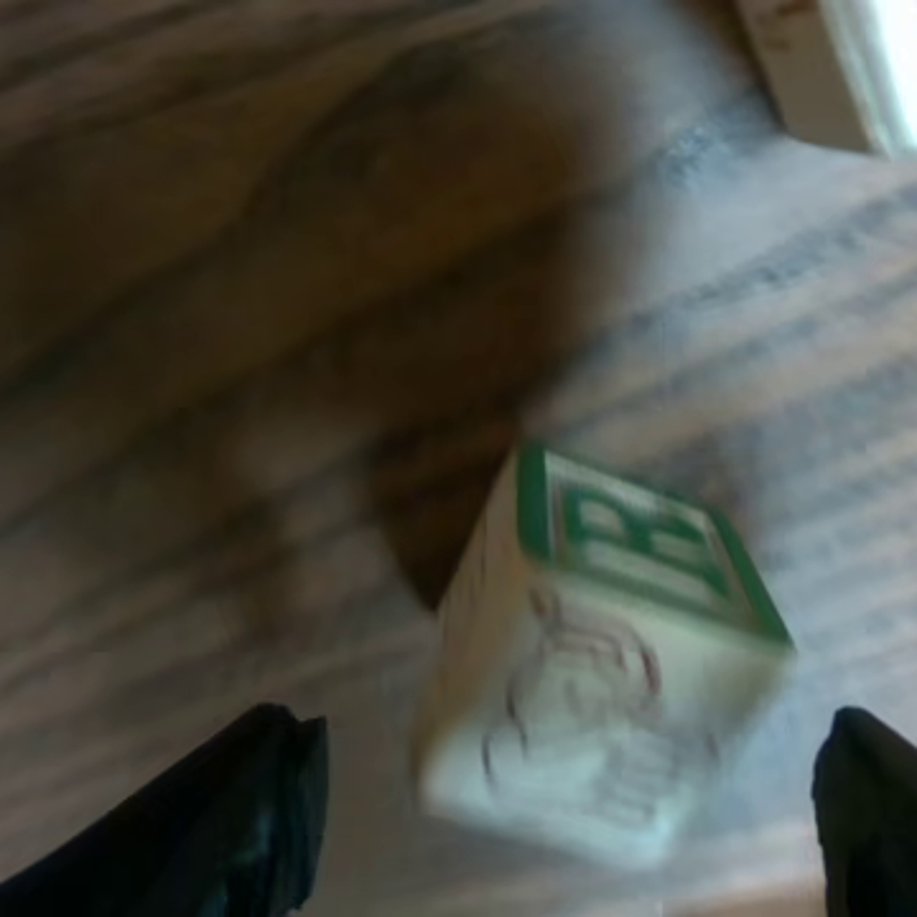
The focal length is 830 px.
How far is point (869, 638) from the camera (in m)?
0.115
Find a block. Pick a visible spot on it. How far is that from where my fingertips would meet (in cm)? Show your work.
Where the fingertips would meet: pixel (533, 754), depth ≈ 9.5 cm
Block: pixel (617, 653), depth ≈ 7.7 cm
Ahead = object depth - fingertip depth = 7.7 - 9.5 = -1.8 cm
Right of the fingertips ≈ 0.8 cm
Down from the fingertips ≈ -1.6 cm
Total distance = √(ahead² + right² + down²) = √((-1.8)² + 0.8² + (-1.6)²) = 2.5 cm
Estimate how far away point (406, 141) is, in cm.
8.7
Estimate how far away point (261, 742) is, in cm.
8.4
